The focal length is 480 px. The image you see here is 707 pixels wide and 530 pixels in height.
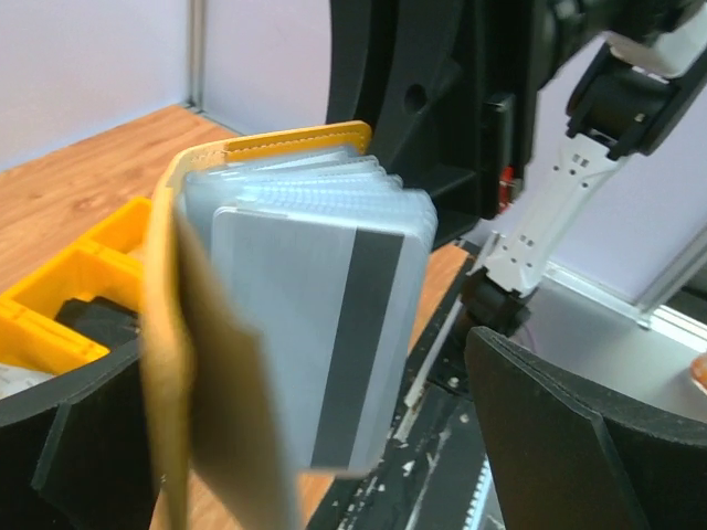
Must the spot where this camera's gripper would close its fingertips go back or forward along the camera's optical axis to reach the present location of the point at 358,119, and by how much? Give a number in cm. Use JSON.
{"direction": "forward", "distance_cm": 2.5}

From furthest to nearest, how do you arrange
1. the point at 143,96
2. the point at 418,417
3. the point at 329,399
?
the point at 143,96, the point at 418,417, the point at 329,399

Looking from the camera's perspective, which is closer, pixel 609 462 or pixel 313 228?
pixel 609 462

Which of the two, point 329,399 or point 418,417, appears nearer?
point 329,399

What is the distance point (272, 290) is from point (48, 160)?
85.8 centimetres

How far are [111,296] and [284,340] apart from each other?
0.554 m

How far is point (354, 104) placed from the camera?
17.1 cm

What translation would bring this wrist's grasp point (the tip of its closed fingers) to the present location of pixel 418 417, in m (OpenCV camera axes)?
(0.089, 0.172, 0.453)

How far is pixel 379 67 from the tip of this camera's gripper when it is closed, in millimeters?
93

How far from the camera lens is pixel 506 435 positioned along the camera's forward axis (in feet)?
0.367

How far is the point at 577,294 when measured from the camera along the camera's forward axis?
872mm

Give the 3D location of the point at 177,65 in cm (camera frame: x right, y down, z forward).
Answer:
(-38.0, -42.9, 100.6)

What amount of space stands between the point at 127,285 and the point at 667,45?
59.1cm

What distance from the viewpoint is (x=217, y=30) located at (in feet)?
3.223

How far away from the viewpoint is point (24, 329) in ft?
1.543

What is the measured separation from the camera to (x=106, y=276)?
22.70 inches

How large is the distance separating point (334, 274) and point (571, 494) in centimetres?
7.0

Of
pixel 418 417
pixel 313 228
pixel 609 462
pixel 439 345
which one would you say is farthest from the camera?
pixel 439 345

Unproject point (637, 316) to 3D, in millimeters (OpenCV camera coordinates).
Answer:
(500, 91, 861)

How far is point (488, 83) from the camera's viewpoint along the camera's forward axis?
0.551 ft

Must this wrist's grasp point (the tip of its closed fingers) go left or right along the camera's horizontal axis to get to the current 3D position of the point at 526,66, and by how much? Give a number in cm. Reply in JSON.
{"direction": "right", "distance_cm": 6.8}

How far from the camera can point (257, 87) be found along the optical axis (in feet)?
3.319

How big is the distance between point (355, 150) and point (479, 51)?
0.051 metres

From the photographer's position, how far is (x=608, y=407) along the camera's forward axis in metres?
0.084

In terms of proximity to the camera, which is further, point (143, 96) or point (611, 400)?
point (143, 96)

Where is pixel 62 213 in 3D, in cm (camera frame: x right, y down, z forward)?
(-44.7, -7.9, 70.5)

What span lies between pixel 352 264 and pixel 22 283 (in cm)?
53.6
